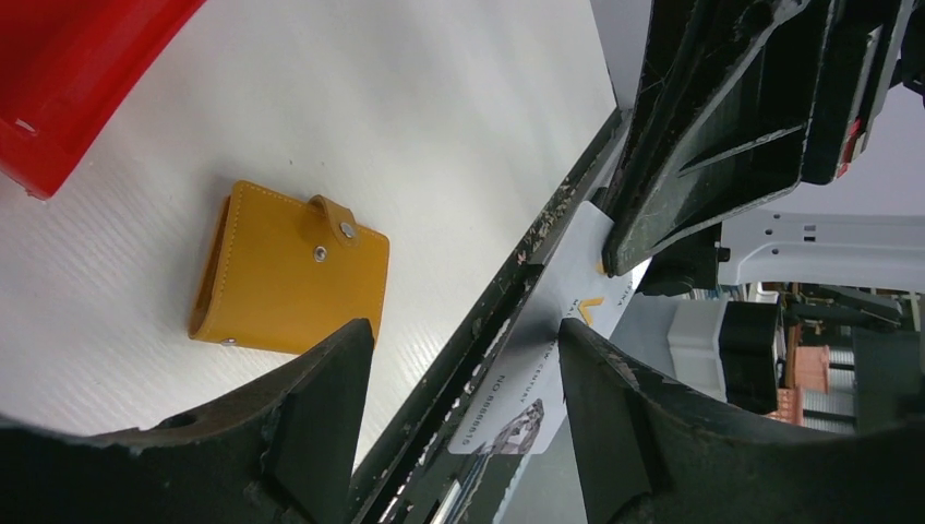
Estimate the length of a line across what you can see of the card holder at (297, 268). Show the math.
Physical span: about 7.9 cm
Edge pixels: (279, 350), (308, 202)
Span in the image = sqrt((308 - 279)^2 + (350 - 202)^2) = 151 px
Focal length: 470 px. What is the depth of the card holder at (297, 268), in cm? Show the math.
Depth = focal length * physical span / span in the image = 470 * 7.9 / 151 = 24.6 cm
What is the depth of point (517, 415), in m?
0.15
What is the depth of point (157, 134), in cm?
20.8
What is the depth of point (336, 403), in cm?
10.4
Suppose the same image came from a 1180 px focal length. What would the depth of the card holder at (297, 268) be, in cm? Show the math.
Depth = focal length * physical span / span in the image = 1180 * 7.9 / 151 = 61.7 cm
